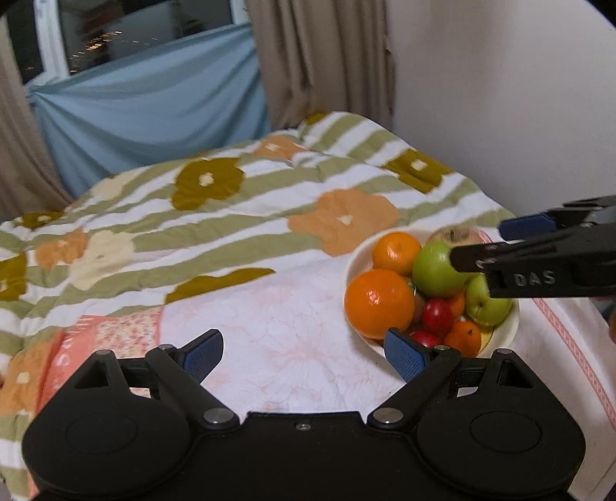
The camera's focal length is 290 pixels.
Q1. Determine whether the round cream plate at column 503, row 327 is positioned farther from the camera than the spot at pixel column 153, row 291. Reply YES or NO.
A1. NO

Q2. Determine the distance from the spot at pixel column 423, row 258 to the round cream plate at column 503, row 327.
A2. 0.122 m

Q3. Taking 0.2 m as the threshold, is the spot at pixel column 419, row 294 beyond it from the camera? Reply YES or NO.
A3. YES

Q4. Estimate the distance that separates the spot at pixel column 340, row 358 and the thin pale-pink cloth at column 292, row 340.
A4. 0.053 m

